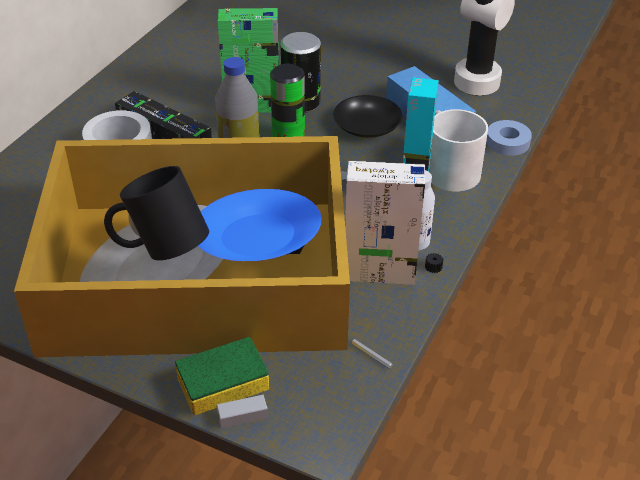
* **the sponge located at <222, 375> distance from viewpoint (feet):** 3.8
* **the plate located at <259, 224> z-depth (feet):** 4.2
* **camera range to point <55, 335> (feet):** 3.9
